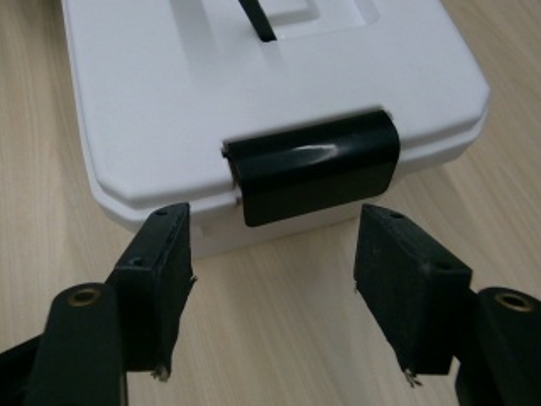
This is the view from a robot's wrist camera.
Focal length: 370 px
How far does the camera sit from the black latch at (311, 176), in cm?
I'd say 14.6 cm.
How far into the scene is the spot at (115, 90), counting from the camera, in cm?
It's 14.7 cm away.
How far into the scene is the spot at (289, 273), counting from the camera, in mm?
About 274 mm from the camera.
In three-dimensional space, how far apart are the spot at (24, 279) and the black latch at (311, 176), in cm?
Somewhere around 23.0 cm.
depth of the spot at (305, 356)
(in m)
0.255 m from the camera.
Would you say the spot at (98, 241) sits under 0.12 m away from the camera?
No
